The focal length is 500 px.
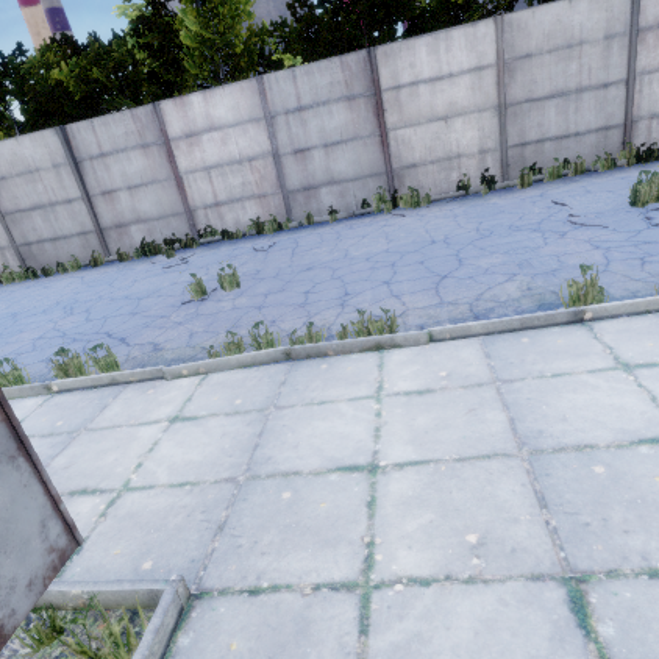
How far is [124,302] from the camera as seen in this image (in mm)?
9841

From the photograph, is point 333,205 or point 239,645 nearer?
point 239,645

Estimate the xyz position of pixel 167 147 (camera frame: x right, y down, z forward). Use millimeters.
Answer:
(-4424, -4910, 14165)

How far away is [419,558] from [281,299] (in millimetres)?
5605

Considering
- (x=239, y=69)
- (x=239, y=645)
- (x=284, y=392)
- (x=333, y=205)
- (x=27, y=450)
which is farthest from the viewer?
(x=239, y=69)

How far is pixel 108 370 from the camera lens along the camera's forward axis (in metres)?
6.14

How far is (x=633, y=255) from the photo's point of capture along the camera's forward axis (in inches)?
253

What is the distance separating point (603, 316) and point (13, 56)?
21.2m

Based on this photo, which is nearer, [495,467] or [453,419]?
[495,467]

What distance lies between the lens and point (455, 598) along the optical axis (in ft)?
7.72

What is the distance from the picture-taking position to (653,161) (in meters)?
12.2

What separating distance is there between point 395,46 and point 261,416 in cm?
1104

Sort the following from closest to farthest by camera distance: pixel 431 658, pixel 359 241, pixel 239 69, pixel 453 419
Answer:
pixel 431 658
pixel 453 419
pixel 359 241
pixel 239 69

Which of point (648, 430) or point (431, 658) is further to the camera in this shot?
point (648, 430)

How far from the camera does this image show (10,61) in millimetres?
18211

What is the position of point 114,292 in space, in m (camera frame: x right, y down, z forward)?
(-4.61, -0.74, 10.85)

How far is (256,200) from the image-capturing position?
47.1 ft

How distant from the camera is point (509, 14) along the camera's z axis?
11921mm

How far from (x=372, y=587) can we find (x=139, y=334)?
6076 millimetres

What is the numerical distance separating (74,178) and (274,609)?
15.2 metres

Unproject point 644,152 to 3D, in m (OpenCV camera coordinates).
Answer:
(7.45, -4.13, 12.15)

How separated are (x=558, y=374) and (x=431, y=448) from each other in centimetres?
140

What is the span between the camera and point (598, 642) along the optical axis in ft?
6.64
